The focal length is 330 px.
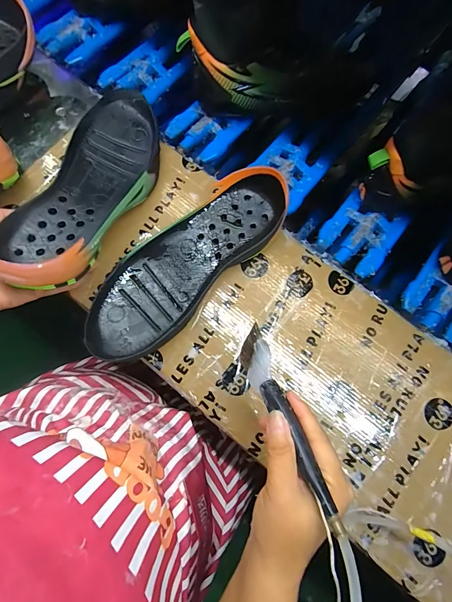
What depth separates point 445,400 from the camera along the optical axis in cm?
36.9

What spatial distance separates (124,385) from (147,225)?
21.0 cm

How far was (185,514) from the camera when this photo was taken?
1.023ft

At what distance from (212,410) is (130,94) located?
41.4 cm

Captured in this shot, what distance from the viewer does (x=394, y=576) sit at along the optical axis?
0.328 meters

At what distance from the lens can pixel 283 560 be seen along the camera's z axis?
218 mm

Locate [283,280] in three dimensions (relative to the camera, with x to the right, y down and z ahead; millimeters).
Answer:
(70, -26, 402)

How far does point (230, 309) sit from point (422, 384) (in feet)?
0.769

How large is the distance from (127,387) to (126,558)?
0.841ft

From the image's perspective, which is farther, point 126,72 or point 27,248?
point 126,72

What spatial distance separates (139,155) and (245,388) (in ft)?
1.048

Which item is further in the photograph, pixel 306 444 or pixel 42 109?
pixel 42 109

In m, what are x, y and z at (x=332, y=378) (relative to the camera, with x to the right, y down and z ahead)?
(0.122, 0.089, 0.375)

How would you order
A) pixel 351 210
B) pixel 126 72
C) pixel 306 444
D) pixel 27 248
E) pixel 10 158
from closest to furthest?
1. pixel 306 444
2. pixel 27 248
3. pixel 10 158
4. pixel 351 210
5. pixel 126 72

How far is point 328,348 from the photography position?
0.383 metres

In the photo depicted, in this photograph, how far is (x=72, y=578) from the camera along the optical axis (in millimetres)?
158

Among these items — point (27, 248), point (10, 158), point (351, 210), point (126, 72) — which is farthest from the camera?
point (126, 72)

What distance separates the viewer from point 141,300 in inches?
14.72

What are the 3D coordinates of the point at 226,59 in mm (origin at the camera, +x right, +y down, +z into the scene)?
(0, -314, 425)

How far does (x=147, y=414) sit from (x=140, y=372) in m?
0.162

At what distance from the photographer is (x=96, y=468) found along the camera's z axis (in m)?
0.211

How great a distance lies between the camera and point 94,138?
41.7cm

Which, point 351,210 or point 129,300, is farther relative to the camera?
point 351,210
